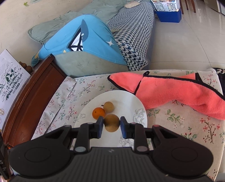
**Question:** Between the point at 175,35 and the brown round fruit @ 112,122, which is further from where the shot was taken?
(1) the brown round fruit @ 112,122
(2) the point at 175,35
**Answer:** (2) the point at 175,35

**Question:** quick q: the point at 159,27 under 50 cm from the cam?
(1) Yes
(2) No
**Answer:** (2) No

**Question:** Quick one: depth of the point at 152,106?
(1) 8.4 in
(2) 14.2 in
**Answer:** (1) 8.4 in

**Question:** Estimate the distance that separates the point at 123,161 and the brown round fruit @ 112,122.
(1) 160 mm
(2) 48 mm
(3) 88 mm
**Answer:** (3) 88 mm

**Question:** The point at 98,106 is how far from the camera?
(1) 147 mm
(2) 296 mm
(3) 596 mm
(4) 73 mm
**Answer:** (2) 296 mm

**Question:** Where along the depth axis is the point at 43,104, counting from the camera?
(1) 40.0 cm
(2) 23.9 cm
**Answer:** (1) 40.0 cm

